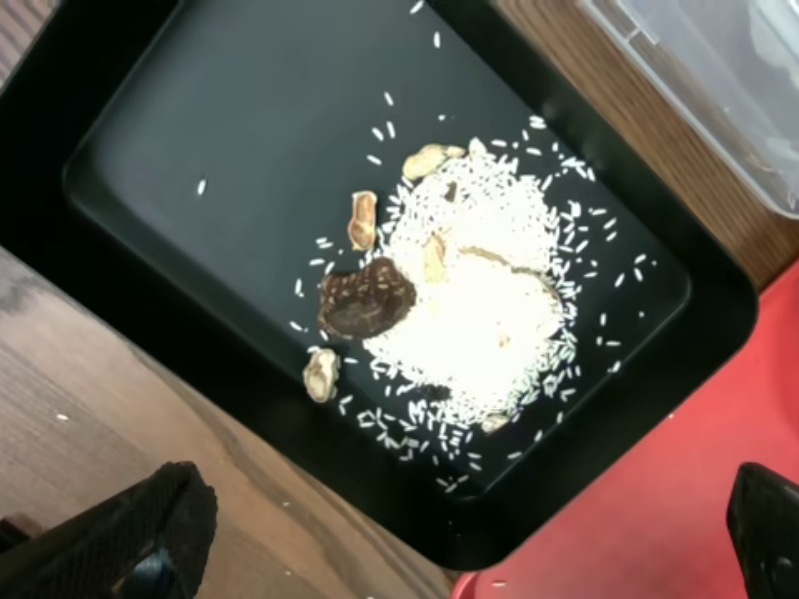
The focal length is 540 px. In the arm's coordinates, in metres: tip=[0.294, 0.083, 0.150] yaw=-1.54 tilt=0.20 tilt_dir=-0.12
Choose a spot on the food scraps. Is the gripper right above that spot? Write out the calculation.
Food scraps: at (471, 316)
Where the gripper would land: (459, 290)
Offset right in the picture ≈ 0.006 m
Offset up in the picture ≈ -0.012 m
Picture right, in the arm's axes = (cos(yaw), sin(yaw)) = (cos(-1.54), sin(-1.54)) = (0.031, -1.000)
Picture up, in the arm's axes = (-sin(yaw), cos(yaw)) = (1.000, 0.031)
Move = offset right × picture right + offset up × picture up = 0.006 × (0.031, -1.000) + (-0.012) × (1.000, 0.031) = (-0.012, -0.006) m
New position = tip + move = (0.294, 0.083) + (-0.012, -0.006) = (0.282, 0.077) m
Length of the move = √((-0.012)² + (-0.006)²) = 0.013 m
Lined up (within 0.02 m)? 0.013 < 0.02, so yes
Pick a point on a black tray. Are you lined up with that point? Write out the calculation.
Black tray: at (188, 150)
Where the gripper would land: (459, 290)
Offset right in the picture ≈ -0.116 m
Offset up in the picture ≈ 0.060 m
Picture right, in the arm's axes = (cos(yaw), sin(yaw)) = (cos(-1.54), sin(-1.54)) = (0.031, -1.000)
Picture up, in the arm's axes = (-sin(yaw), cos(yaw)) = (1.000, 0.031)
Move = offset right × picture right + offset up × picture up = -0.116 × (0.031, -1.000) + 0.060 × (1.000, 0.031) = (0.056, 0.118) m
New position = tip + move = (0.294, 0.083) + (0.056, 0.118) = (0.350, 0.201) m
Length of the move = √(0.056² + 0.118²) = 0.131 m
Lined up (within 0.02 m)? 0.131 ≥ 0.02, so no
